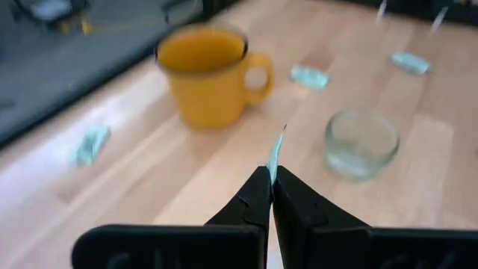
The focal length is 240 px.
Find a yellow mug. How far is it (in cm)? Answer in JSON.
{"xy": [205, 59], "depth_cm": 33.8}
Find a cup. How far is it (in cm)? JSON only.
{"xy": [362, 140], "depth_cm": 28.6}
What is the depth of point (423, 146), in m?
0.303
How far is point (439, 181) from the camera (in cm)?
27.1
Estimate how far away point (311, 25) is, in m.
0.524
